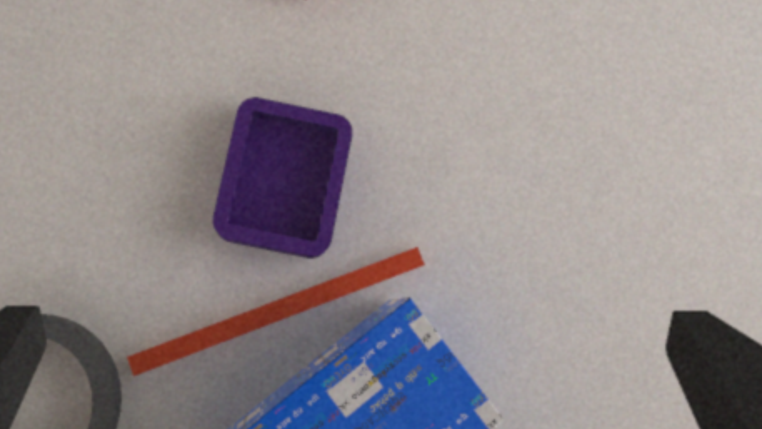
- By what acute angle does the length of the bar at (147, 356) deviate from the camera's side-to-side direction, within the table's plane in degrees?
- around 21 deg
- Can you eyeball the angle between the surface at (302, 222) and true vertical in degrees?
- around 90 deg
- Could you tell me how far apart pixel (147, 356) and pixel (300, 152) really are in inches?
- around 6 inches
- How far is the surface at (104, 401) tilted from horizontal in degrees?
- around 1 deg
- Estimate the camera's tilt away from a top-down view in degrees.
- around 10 deg
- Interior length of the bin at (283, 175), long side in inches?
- around 3 inches
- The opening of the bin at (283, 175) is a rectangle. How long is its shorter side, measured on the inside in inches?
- around 2 inches
